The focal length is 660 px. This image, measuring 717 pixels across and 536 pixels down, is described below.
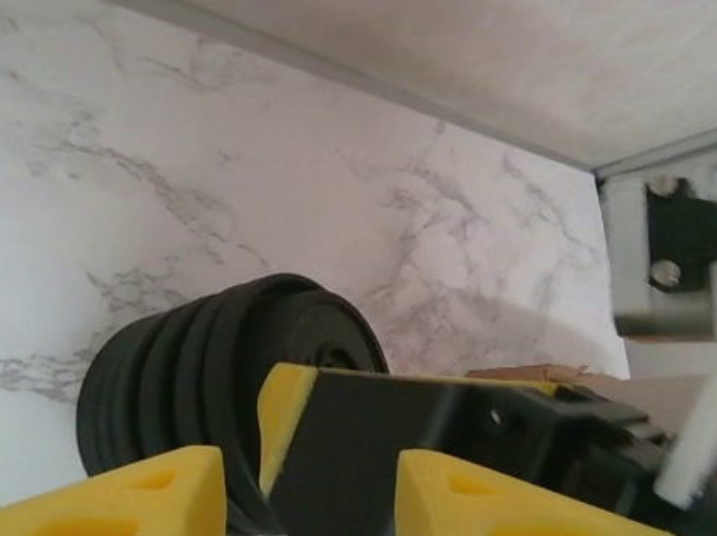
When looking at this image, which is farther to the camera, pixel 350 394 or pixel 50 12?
pixel 50 12

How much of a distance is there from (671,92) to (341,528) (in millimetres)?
503

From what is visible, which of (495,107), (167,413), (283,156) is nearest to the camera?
(167,413)

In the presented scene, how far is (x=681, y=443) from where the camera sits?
0.476 ft

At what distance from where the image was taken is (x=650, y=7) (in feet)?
1.327

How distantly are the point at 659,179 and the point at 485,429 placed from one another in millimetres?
70

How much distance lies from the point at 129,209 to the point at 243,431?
0.129m

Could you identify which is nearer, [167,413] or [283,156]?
[167,413]

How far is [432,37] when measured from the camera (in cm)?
41.0

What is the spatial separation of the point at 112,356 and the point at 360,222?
0.184 metres

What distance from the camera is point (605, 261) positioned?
0.631 meters

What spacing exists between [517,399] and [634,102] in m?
0.478

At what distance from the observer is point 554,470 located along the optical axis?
13.4 centimetres

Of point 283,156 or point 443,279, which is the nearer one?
point 283,156

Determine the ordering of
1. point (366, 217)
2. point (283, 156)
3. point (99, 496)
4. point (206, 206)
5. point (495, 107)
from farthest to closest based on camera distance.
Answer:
point (495, 107), point (366, 217), point (283, 156), point (206, 206), point (99, 496)

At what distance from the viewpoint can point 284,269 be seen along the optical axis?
1.098 ft

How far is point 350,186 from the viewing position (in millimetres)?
386

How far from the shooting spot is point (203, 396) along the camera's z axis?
0.198 meters

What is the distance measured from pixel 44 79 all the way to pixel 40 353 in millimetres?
113

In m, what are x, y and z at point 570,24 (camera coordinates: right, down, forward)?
(0.129, -0.150, 0.413)

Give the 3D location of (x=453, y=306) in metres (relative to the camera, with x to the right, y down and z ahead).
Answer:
(0.062, 0.026, 0.437)

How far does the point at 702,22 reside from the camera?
16.86 inches

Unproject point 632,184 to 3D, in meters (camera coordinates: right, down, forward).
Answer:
(0.064, -0.020, 0.159)
